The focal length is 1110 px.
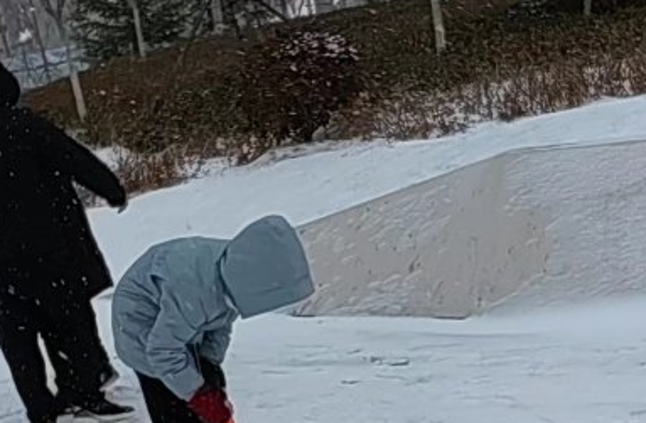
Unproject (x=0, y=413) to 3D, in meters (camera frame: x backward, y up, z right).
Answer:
(-4.77, -0.86, -1.36)

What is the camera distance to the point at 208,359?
340 centimetres

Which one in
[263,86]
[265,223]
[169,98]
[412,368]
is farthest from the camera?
[169,98]

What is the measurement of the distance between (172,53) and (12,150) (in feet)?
44.8

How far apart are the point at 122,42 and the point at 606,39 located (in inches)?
519

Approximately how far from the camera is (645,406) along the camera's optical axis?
385cm

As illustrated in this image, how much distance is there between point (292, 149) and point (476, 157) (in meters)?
3.20

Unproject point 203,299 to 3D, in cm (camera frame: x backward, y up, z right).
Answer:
(-314, -25, -33)

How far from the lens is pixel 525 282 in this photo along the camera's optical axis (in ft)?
18.2

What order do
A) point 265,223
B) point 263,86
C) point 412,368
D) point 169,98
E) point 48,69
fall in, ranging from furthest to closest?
point 48,69 → point 169,98 → point 263,86 → point 412,368 → point 265,223

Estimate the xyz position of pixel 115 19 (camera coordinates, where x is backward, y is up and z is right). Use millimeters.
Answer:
(-21749, 3617, -3902)

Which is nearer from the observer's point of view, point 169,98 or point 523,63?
point 523,63

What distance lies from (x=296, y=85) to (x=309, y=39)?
47cm

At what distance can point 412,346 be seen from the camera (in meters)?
5.05

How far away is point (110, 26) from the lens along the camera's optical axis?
71.5 feet

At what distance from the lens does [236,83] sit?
1147 centimetres

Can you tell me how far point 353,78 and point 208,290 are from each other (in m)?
6.94

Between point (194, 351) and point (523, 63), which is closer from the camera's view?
point (194, 351)

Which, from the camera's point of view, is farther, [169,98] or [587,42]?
[169,98]

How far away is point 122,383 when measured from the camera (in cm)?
483

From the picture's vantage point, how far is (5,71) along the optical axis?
413 cm

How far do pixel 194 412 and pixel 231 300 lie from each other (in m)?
0.40

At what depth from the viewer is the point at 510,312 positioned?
5.46 metres
